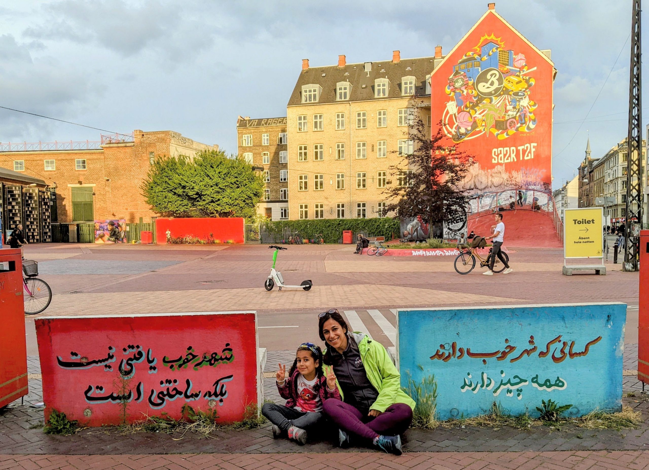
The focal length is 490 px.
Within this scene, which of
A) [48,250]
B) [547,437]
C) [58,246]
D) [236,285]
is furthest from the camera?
[58,246]

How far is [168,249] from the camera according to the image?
115 feet

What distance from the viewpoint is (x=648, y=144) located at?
59594mm

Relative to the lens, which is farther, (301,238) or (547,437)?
(301,238)

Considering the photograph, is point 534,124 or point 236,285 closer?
point 236,285

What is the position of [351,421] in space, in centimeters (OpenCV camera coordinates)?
(21, 146, 387)

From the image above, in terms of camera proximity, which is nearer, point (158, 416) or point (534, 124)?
point (158, 416)

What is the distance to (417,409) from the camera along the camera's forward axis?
4234 millimetres

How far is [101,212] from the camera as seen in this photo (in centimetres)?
5006

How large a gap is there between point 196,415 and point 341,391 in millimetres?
1292

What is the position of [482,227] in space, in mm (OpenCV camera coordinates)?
(11960, -597, 37562)

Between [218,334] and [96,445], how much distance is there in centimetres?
128

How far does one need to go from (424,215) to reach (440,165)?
291 centimetres

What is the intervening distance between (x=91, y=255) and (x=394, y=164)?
97.3 ft

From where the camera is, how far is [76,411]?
429 cm

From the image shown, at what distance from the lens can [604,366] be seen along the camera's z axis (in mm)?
4305

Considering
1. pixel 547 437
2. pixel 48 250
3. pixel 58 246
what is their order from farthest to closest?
pixel 58 246
pixel 48 250
pixel 547 437

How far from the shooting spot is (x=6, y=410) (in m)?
4.82

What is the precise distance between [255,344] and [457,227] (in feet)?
118

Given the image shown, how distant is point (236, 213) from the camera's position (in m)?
42.2

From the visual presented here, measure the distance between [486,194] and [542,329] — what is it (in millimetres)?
35821

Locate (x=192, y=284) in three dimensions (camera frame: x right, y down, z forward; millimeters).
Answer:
(-4012, 1492, 15016)

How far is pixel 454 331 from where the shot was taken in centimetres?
420
